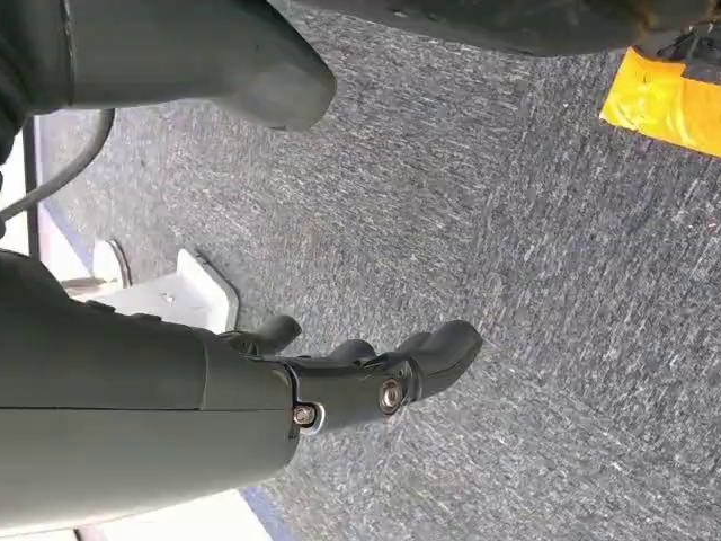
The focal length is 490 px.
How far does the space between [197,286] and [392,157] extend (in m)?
0.752

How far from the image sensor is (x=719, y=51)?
1.552 feet

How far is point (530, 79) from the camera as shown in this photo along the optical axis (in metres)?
0.612

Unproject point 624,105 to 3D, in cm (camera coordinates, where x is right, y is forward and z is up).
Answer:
(29.0, 54.1, 18.2)

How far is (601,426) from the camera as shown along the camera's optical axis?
0.614 meters

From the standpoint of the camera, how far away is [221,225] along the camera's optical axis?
1.211 m

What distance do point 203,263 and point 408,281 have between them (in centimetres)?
71.1

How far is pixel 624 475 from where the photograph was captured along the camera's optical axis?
60.3 cm

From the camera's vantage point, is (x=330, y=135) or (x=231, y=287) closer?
(x=330, y=135)

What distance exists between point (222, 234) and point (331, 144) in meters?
0.461

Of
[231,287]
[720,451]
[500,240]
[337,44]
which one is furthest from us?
[231,287]

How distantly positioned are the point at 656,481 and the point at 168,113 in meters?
1.345

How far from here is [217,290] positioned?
1.233 metres

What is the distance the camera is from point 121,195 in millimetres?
1663

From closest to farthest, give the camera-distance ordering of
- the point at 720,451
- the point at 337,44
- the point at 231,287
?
the point at 720,451 → the point at 337,44 → the point at 231,287

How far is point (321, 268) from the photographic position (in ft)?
3.139

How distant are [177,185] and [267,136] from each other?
462 millimetres

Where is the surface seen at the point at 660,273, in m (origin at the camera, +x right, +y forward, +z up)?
(0.330, 0.542, -0.003)

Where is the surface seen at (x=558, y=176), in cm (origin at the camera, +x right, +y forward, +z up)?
(24.3, 60.6, 11.6)

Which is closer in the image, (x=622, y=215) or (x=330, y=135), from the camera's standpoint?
(x=622, y=215)

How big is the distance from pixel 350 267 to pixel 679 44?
570mm

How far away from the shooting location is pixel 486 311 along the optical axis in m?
0.707
